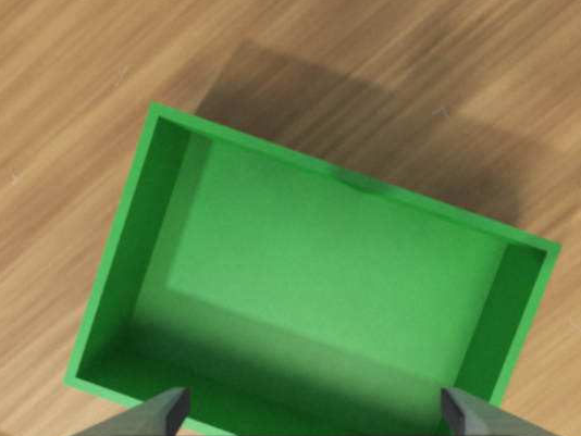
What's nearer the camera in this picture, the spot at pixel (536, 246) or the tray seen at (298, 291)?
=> The spot at pixel (536, 246), it seems.
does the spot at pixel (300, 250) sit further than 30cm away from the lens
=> no
